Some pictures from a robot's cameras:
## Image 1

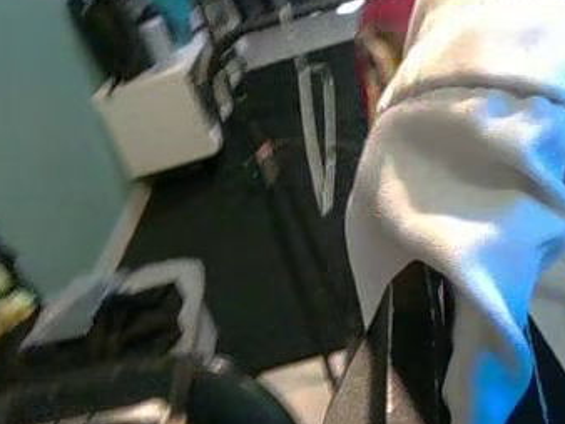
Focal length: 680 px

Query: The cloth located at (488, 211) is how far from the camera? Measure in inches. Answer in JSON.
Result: {"result_in": 2.9}
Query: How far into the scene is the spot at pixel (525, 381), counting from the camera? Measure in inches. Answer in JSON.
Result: {"result_in": 2.6}
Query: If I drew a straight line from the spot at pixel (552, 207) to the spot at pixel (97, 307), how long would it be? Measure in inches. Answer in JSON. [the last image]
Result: {"result_in": 46.1}
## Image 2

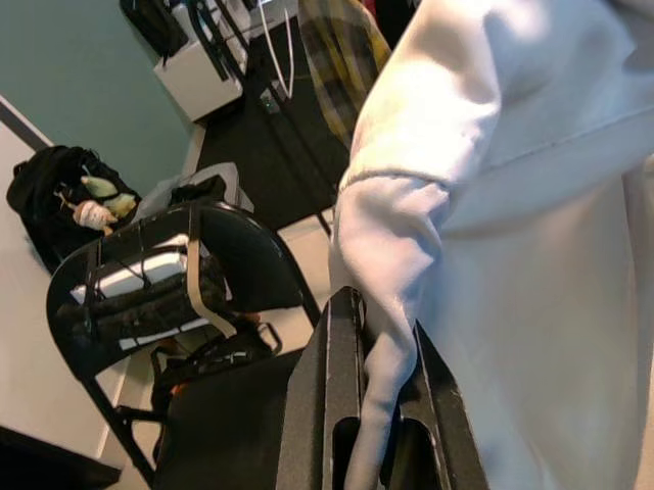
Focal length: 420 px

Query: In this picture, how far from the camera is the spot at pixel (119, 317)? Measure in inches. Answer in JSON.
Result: {"result_in": 21.4}
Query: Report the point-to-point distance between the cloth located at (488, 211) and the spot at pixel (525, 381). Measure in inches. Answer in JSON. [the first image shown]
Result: {"result_in": 0.8}
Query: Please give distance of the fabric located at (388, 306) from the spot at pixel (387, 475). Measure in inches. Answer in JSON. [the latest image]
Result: {"result_in": 1.1}
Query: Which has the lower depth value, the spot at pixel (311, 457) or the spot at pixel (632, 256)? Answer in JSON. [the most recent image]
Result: {"result": "spot at pixel (311, 457)"}
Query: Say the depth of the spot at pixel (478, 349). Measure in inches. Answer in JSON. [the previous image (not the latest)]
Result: {"result_in": 2.6}
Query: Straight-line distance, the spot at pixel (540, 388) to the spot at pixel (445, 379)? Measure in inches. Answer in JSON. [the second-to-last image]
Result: {"result_in": 0.4}
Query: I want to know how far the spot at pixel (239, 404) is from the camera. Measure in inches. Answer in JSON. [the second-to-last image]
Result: {"result_in": 24.7}
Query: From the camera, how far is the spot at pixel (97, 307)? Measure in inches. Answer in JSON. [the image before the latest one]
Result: {"result_in": 46.7}
